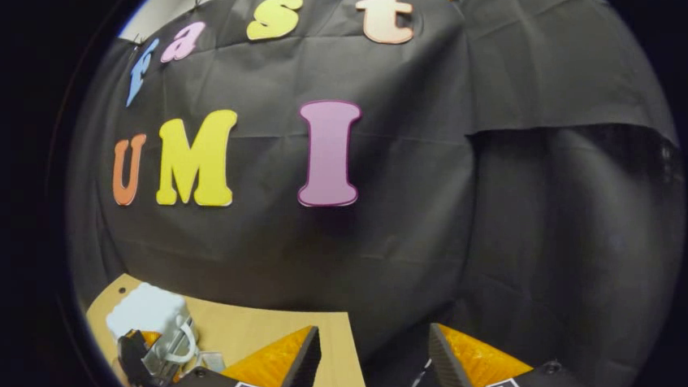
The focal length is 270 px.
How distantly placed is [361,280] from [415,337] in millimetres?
373

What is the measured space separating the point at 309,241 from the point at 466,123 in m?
0.646

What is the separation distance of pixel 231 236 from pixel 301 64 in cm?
59.9

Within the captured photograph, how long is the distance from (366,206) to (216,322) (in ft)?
1.988

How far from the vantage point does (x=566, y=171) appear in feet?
1.489

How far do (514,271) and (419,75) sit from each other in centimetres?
72.6

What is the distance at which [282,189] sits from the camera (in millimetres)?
719

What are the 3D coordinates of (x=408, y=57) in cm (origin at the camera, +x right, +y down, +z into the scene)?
(19.0, -50.5, 73.8)

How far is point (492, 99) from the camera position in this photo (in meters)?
0.665

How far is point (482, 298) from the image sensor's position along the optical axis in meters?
0.683

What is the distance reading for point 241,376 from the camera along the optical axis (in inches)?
2.96

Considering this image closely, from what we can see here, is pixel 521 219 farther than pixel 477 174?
No

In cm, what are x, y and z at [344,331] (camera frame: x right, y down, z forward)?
(-0.7, 44.7, 67.8)

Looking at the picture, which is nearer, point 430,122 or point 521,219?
point 521,219

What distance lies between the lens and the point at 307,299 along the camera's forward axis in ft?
2.460

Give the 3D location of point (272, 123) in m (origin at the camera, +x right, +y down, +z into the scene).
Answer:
(-0.199, -0.227, 0.708)

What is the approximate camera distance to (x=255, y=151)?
70.9 centimetres

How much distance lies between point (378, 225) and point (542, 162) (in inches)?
19.78

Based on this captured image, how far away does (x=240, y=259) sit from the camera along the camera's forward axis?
0.714 m

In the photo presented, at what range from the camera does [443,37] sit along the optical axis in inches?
30.06

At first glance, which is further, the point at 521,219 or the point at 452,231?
the point at 452,231
